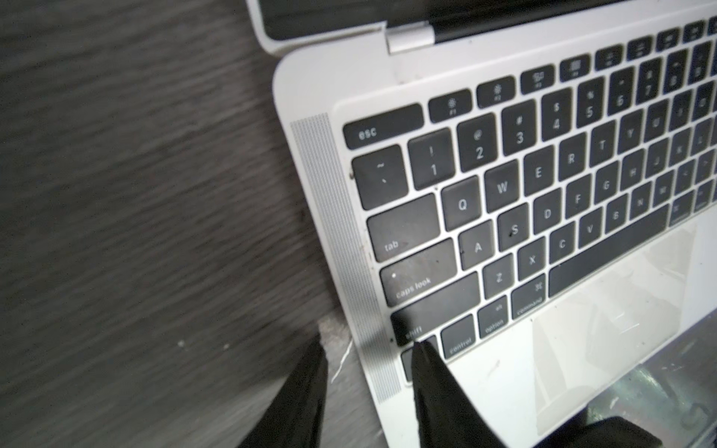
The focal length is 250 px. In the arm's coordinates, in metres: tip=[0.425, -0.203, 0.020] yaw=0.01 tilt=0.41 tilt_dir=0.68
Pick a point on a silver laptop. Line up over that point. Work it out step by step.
Silver laptop: at (501, 136)
Going straight down, the gripper lands at: (365, 356)
Gap right in the image: about 0.052 m
Gap up in the image: about 0.076 m
Image right, in the arm's axes = (cos(yaw), sin(yaw)) = (cos(0.01), sin(0.01)) = (1.000, 0.010)
Image up, in the arm's axes = (-sin(yaw), cos(yaw)) = (-0.010, 1.000)
Move = gap right * image right + gap up * image up = 0.052 * (1.000, 0.010) + 0.076 * (-0.010, 1.000) = (0.051, 0.077) m
Goal = tip + move = (0.425, -0.203) + (0.051, 0.077) = (0.476, -0.126) m
Length of the move = sqrt(0.051^2 + 0.077^2) = 0.092 m
Lined up before the move (within 0.02 m)? 0.092 >= 0.02, so no
